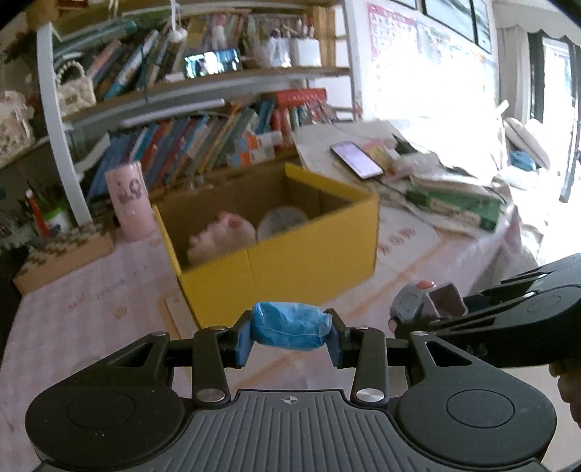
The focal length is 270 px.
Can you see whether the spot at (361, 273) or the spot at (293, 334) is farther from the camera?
The spot at (361, 273)

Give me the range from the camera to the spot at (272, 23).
~25.2 inches

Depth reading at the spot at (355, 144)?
~27.6 inches

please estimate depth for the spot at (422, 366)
~2.7 inches

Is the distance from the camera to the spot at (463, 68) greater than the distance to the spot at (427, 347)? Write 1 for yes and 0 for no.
1

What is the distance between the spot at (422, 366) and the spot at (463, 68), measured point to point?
~104.0 inches

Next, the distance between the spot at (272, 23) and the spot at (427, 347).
~37.3 inches

